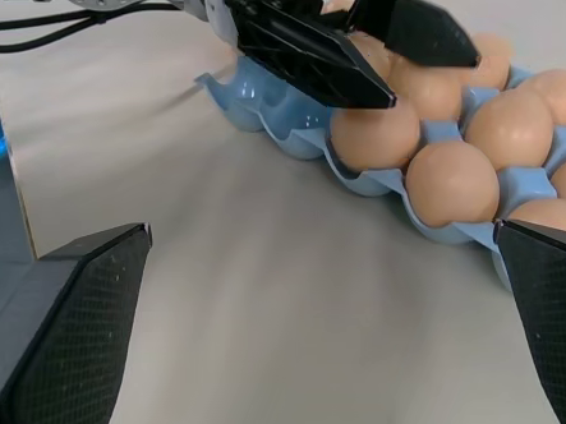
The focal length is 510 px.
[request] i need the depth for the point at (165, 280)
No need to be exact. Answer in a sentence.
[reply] Looking through the camera, the point at (165, 280) is about 243 mm away.
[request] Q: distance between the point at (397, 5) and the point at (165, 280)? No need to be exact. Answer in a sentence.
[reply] The distance of the point at (397, 5) from the point at (165, 280) is about 182 mm.
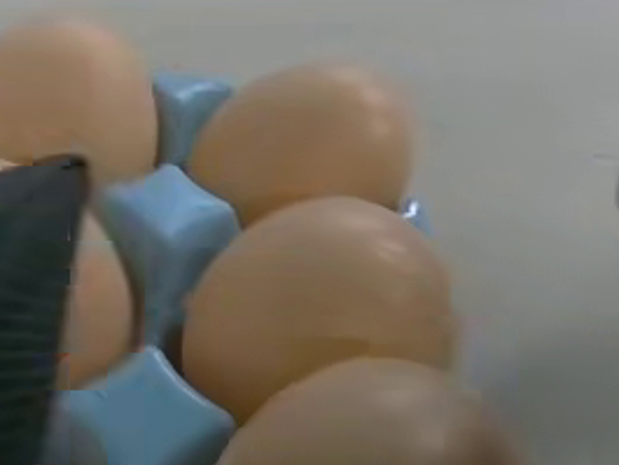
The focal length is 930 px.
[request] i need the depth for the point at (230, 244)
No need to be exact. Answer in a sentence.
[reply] Looking through the camera, the point at (230, 244) is about 151 mm away.
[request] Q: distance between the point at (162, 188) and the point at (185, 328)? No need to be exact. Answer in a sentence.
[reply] The distance of the point at (162, 188) from the point at (185, 328) is about 32 mm.
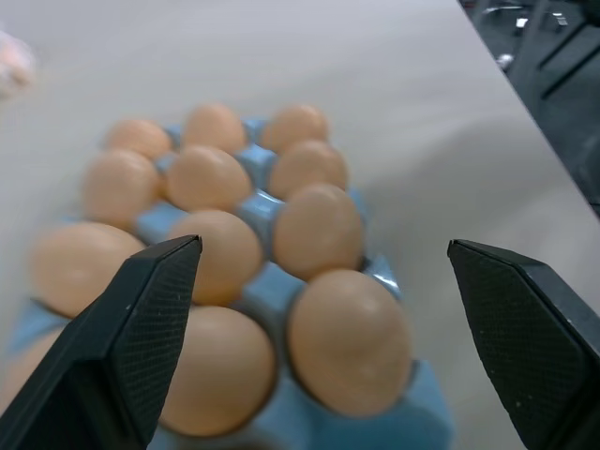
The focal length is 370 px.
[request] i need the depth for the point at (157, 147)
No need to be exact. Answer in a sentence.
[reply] Looking through the camera, the point at (157, 147) is about 206 mm away.
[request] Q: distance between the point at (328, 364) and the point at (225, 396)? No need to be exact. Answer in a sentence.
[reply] The distance of the point at (328, 364) from the point at (225, 396) is about 31 mm.
